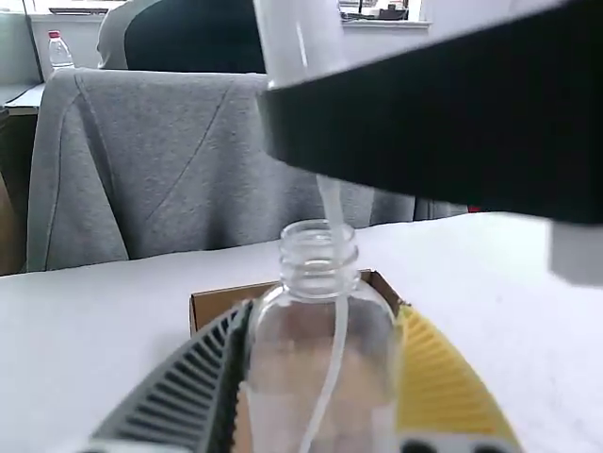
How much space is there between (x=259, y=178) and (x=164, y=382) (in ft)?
1.34

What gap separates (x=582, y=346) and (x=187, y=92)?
42.9 cm

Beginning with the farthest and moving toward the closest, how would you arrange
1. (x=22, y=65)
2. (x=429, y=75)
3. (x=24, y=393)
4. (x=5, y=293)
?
(x=22, y=65) → (x=5, y=293) → (x=24, y=393) → (x=429, y=75)

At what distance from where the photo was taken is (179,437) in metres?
0.08

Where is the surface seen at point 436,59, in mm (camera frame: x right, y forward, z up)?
(19, 62, 25)

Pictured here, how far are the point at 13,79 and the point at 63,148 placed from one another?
126.8 centimetres

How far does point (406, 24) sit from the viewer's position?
7.743 feet

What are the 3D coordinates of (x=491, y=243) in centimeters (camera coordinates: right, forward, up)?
(21.6, 48.8, -1.6)

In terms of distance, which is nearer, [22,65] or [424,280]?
[424,280]

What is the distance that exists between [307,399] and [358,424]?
0.01 metres

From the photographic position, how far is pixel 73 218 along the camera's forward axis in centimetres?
47.4

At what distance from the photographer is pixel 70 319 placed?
0.38 m

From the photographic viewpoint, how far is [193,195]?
0.48m

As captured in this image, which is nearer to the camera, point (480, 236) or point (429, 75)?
point (429, 75)

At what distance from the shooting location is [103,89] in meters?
0.42

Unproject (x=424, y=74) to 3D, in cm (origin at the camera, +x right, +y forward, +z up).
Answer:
(1.8, 6.4, 2.3)

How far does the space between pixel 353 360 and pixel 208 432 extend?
0.04m

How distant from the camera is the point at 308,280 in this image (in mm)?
107

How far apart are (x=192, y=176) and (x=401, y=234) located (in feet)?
0.84

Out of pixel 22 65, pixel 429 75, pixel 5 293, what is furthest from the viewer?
pixel 22 65

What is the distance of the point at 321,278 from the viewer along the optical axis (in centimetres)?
10.6

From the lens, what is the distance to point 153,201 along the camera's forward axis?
47.7 centimetres
